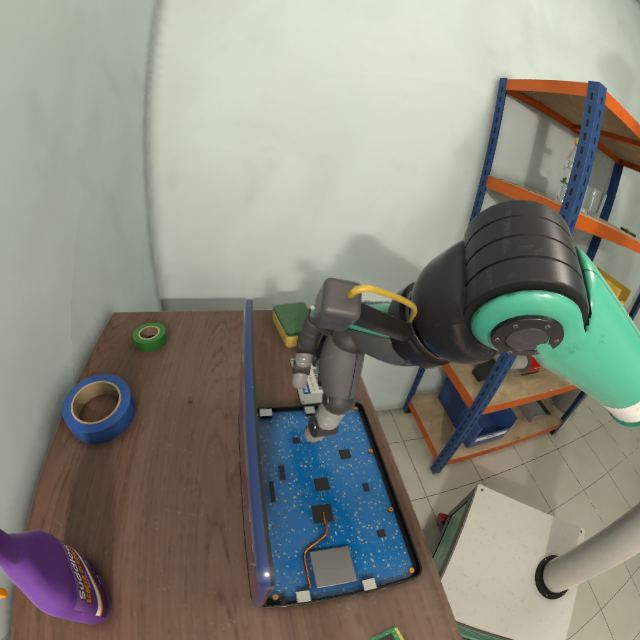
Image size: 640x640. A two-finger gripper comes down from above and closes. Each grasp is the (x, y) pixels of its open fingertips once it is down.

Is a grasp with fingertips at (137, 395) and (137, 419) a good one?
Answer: No

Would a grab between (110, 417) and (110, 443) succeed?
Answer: Yes

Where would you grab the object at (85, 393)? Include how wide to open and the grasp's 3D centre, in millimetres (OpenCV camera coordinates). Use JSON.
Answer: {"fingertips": [[113, 403], [136, 390]], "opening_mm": 42, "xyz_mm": [-287, 113, 397]}

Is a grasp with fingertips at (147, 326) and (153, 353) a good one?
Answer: Yes

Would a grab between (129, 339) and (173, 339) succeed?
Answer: Yes

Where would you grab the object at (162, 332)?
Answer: [[130, 344], [171, 334]]

